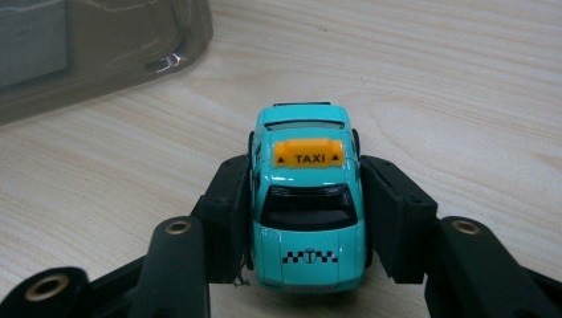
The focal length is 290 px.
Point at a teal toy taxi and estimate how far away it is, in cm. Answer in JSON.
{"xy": [310, 255], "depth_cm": 7.2}
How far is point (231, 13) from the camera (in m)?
0.17
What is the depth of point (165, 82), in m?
0.14
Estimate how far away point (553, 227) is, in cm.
10.5
